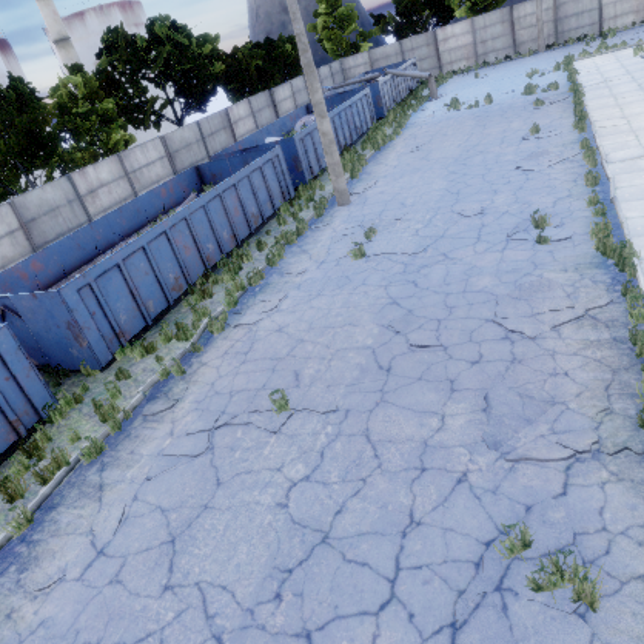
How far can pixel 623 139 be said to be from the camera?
51.6 ft

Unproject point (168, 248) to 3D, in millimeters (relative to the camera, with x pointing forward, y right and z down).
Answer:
(13477, -4313, -2066)

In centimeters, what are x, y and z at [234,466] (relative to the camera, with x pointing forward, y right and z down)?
(769, -137, 222)

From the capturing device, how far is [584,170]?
1438 centimetres

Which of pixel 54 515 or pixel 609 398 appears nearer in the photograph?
pixel 609 398

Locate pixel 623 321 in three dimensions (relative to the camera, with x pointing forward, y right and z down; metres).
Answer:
(8.25, 4.83, -0.04)

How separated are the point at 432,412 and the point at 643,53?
2813 cm

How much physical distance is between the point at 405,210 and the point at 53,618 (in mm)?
13304

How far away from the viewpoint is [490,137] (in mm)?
20302

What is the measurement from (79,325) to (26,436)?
2.51m

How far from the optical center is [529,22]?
37701 mm

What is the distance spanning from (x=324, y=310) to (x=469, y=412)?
4.70m

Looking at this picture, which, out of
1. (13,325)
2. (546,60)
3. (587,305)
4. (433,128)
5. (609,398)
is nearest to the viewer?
(609,398)

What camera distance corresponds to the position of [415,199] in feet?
53.3

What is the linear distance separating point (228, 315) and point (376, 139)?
1626 cm

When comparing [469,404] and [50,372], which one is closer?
[469,404]

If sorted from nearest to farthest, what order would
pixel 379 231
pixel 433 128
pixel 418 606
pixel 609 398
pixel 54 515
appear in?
pixel 418 606 → pixel 609 398 → pixel 54 515 → pixel 379 231 → pixel 433 128

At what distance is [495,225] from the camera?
1275cm

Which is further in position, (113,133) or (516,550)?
(113,133)

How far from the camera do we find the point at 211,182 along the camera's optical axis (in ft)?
64.2

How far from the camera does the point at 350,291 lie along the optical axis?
1174 cm

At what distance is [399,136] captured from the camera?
84.0ft

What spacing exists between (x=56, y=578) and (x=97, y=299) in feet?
20.8
